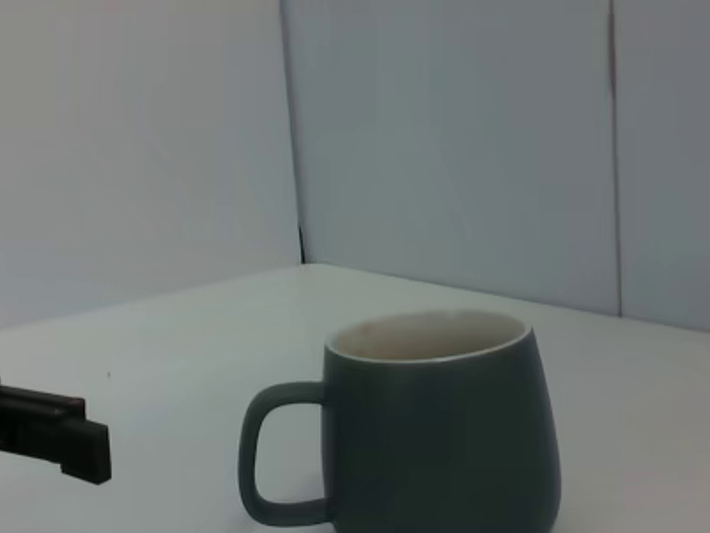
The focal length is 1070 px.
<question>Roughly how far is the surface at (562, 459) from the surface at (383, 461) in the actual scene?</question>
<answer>Roughly 14.6cm</answer>
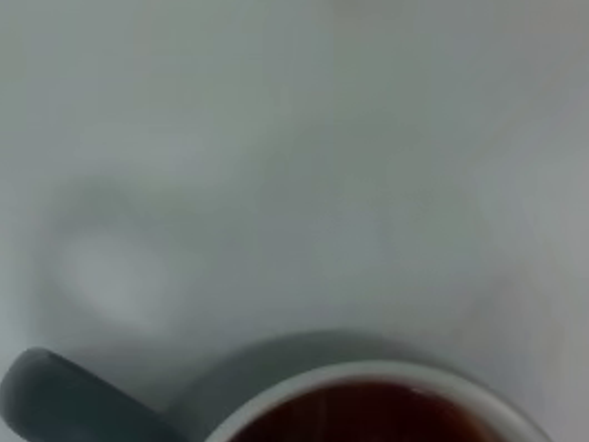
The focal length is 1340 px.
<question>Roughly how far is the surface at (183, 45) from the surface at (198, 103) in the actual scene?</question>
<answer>Roughly 1.6cm</answer>
